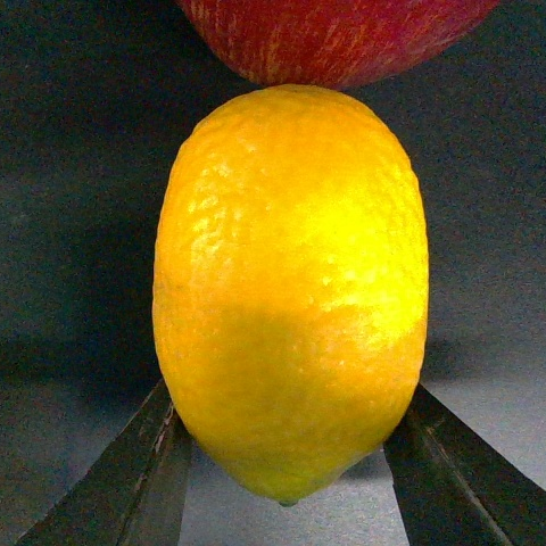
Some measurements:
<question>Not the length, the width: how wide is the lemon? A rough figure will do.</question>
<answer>2 inches</answer>
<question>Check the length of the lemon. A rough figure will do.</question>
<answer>3 inches</answer>
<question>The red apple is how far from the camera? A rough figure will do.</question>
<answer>3 inches</answer>
